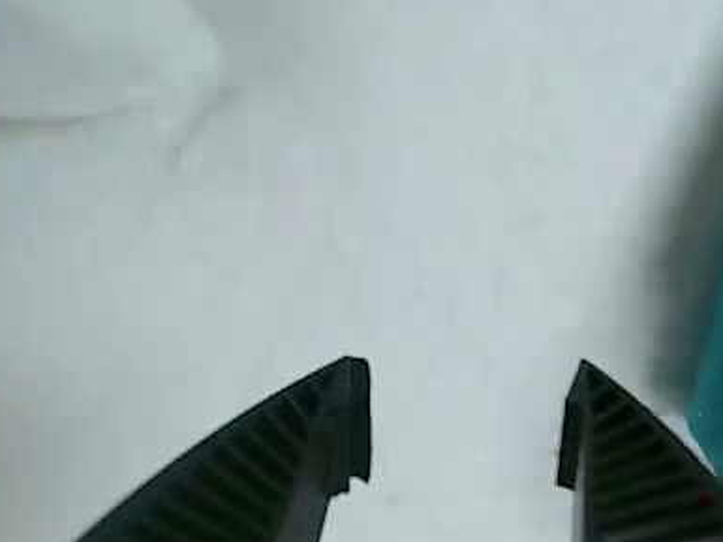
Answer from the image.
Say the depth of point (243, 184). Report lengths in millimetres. About 224 mm.
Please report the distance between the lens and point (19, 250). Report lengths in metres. About 0.223 m.
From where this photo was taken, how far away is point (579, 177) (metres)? About 0.226 m.
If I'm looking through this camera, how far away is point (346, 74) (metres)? About 0.222 m.
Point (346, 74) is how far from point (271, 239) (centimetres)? About 4.8 cm.
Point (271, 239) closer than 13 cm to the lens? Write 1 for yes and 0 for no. 0
